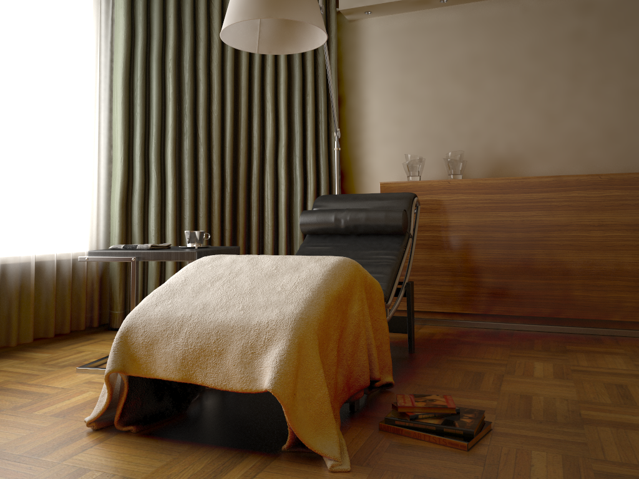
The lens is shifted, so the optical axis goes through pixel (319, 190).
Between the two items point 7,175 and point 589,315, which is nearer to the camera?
point 7,175

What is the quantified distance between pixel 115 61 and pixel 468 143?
2.38 metres

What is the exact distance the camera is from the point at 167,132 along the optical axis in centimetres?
345

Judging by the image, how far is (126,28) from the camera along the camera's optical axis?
3.38m

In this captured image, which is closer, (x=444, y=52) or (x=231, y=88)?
(x=231, y=88)

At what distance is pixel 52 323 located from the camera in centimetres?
293

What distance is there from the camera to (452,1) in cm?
383

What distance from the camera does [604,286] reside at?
306 centimetres

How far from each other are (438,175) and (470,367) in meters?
1.73

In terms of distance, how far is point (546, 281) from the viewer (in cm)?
317

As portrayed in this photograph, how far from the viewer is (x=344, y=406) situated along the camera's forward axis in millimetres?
1892

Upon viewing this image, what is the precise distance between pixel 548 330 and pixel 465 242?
68 cm

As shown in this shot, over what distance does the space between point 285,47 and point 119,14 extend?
1438 mm

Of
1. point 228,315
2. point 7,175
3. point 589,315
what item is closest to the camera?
point 228,315

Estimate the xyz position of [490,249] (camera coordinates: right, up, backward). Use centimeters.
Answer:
(102, -36, -329)

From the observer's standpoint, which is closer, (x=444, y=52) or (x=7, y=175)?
(x=7, y=175)

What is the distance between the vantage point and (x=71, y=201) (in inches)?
121

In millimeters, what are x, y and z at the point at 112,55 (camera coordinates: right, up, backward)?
(-1296, 842, -3444)

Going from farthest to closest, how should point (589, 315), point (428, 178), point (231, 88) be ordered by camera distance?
point (428, 178)
point (231, 88)
point (589, 315)

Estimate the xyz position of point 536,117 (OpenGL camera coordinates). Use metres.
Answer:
(1.44, 0.48, -3.65)

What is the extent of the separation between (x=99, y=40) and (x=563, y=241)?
9.76 ft

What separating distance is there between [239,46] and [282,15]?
1.36 feet

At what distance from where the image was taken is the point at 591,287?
3.08 m
